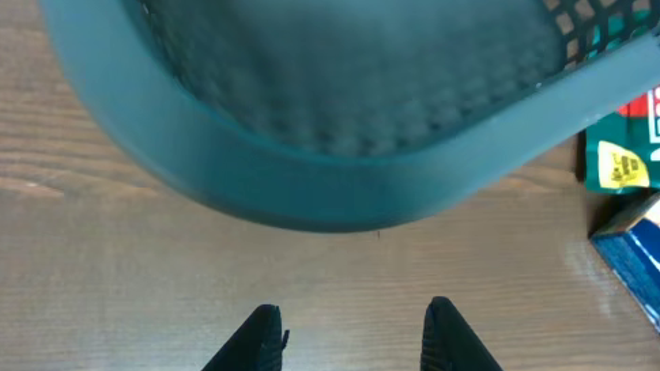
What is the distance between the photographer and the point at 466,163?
0.350 ft

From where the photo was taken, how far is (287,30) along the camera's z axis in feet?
1.231

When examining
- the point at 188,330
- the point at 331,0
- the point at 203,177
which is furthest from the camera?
the point at 331,0

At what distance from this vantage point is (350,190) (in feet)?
0.326

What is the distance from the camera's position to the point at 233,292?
1.167 ft

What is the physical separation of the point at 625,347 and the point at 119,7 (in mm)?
502

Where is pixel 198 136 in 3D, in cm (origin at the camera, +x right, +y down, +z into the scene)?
(-2.9, -1.1, 9.5)

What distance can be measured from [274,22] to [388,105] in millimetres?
121

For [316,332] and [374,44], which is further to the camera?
[374,44]

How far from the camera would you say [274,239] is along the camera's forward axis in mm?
372

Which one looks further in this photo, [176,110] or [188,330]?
[188,330]

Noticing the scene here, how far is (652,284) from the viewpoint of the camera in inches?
15.89

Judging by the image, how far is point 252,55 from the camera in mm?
362

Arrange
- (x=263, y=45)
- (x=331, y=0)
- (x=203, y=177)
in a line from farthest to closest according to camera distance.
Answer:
1. (x=331, y=0)
2. (x=263, y=45)
3. (x=203, y=177)

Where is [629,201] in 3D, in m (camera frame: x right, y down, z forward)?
(0.300, 0.016, 0.442)

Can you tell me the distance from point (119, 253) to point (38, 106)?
13.8 cm

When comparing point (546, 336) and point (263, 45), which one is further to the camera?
point (546, 336)

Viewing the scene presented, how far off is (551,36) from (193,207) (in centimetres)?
37.5

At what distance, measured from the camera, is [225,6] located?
1.201 feet

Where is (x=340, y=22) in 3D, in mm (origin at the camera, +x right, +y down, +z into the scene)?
(9, -146, 390)

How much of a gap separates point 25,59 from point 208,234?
0.211 m

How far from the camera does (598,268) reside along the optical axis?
436 millimetres
